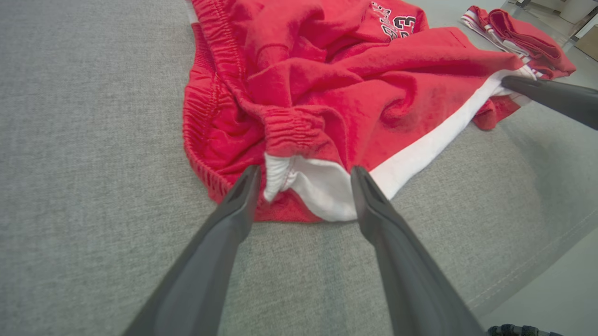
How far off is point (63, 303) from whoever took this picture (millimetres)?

Around 82 mm.

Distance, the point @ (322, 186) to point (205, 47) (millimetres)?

Around 135 mm.

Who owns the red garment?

I can't tell from the photo who owns it.

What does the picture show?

A gripper's dark fingers reach towards a crumpled red and white garment on a grey fabric surface, with another dark arm and more red cloth at the right.

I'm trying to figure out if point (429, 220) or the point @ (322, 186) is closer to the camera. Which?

The point @ (322, 186).

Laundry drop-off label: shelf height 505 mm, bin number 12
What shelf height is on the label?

505 mm

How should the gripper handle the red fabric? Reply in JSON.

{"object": "red fabric", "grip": "pinch a fold gently between the fingertips", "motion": "lift slowly to avoid snagging or dragging"}

